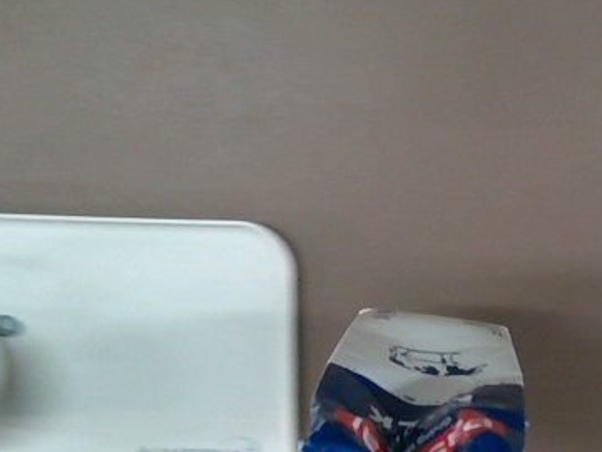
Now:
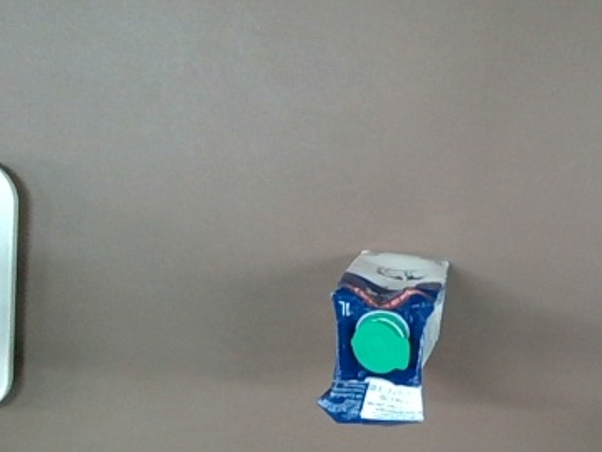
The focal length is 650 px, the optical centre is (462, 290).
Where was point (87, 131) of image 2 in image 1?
[373, 172]
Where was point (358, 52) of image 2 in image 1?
out of view
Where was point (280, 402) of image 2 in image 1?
out of view
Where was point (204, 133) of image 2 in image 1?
[517, 160]
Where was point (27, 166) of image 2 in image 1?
[294, 222]
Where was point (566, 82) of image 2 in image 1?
out of view
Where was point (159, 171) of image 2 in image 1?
[463, 212]
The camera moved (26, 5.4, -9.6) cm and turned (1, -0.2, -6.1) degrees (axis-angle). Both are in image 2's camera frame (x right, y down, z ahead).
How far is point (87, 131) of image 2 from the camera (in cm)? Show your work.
Match in image 1: (373, 172)
Lens distortion: small
Corrected for the turn = (373, 172) rotated by (-1, 0.2, 6.1) degrees = (388, 175)
Shift in x = 388 - 87 = 301 px
Pixels from centre = 388 - 462 = -74 px
Depth = (focal length × move right - pixels from centre × move ahead) / shift = (650 × 26 - (-74) × (-9.6)) / 301 = (16900 - 710.4) / 301 = 16189.6 / 301 = 53.8 cm
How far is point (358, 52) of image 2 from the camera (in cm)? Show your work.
Match in image 1: out of view, so can't triangulate
Depth by eye ≈ 52.3 cm
